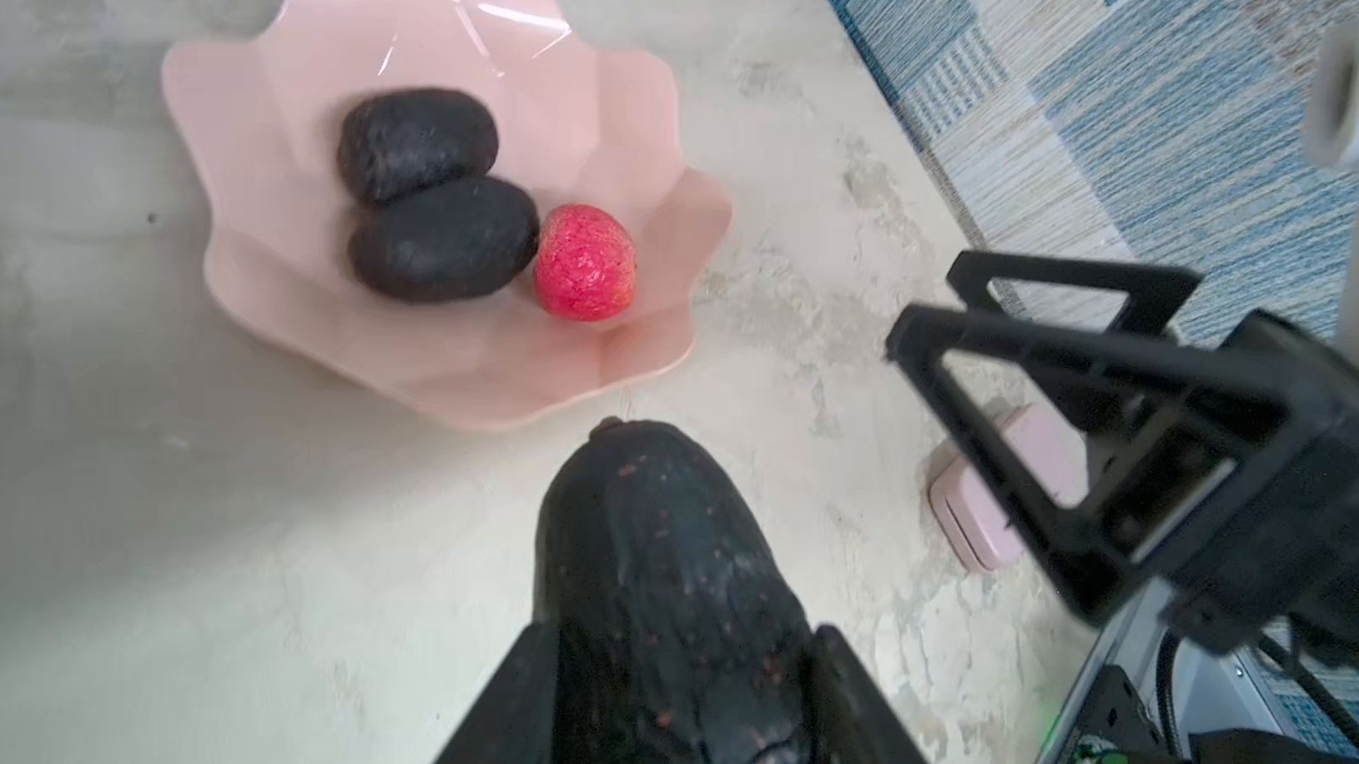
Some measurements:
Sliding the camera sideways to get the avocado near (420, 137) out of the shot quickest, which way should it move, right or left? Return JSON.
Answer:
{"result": "right"}
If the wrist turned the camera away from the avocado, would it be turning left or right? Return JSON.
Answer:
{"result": "right"}
